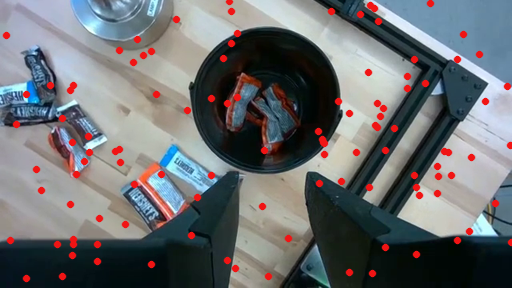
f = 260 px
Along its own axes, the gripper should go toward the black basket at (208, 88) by 65 mm to the left and 9 mm up.
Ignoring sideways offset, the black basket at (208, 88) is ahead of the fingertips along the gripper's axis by 204 mm.
